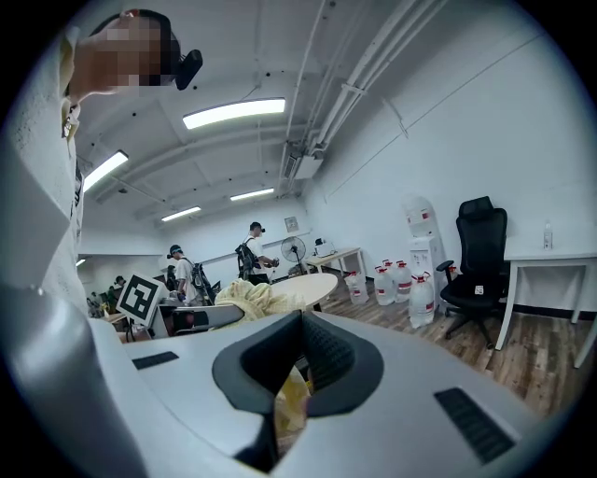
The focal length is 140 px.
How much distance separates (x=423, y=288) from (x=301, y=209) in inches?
222.82

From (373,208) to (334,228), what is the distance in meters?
1.733

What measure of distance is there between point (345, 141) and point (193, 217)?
582.3cm

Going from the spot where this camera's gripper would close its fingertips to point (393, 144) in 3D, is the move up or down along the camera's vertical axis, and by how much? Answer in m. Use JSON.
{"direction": "up", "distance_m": 1.567}

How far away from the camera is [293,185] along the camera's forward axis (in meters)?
5.351

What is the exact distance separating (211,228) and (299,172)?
4.162m

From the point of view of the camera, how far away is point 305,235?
6265mm

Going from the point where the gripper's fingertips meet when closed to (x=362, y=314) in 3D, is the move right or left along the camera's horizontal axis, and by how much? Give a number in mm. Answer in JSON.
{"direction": "right", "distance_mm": 960}

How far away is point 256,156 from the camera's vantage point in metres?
3.411

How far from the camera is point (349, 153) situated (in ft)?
8.670

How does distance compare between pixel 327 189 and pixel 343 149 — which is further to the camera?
pixel 327 189

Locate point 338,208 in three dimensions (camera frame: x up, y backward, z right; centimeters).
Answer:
(93.1, -369.6, 104.7)

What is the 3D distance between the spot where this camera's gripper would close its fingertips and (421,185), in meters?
2.311

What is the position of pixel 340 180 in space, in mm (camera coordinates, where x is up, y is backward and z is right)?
(1535, -3219, 1015)

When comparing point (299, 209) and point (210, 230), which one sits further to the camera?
point (299, 209)

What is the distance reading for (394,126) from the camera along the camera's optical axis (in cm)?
149.6

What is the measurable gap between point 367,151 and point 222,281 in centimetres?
637.1

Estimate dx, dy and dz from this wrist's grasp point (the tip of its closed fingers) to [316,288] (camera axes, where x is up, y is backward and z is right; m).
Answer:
(-0.390, -1.187, 0.167)

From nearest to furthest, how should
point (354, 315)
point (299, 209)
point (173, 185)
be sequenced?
point (354, 315)
point (173, 185)
point (299, 209)

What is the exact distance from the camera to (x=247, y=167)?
3.784m

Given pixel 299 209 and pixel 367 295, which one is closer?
pixel 367 295

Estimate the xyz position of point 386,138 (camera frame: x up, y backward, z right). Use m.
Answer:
(1.663, -1.713, 1.385)

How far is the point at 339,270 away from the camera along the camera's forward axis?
4808 mm

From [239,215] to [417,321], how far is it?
6.175 m

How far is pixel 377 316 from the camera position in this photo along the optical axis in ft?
5.637

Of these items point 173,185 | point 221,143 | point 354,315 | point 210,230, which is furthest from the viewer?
point 210,230

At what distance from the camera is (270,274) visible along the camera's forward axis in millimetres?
5776
